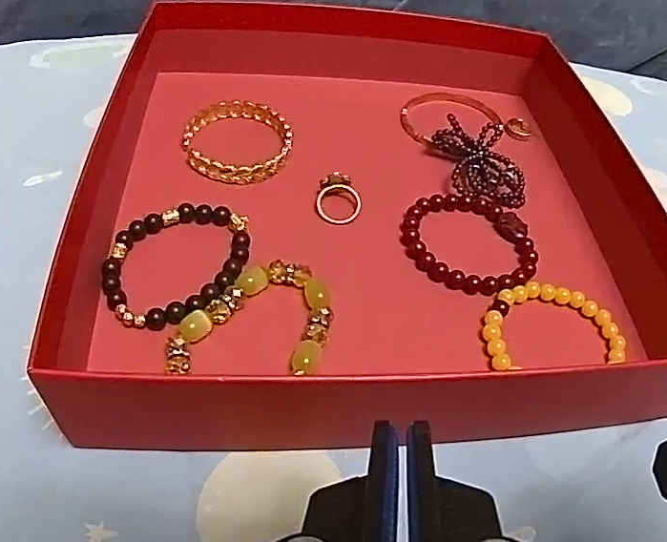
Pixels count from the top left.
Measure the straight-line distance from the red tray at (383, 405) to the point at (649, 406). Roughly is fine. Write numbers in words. Eleven centimetres.
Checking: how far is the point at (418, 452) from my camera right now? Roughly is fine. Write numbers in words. Eleven centimetres.
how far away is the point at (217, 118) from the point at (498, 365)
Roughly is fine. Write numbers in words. Twenty centimetres.
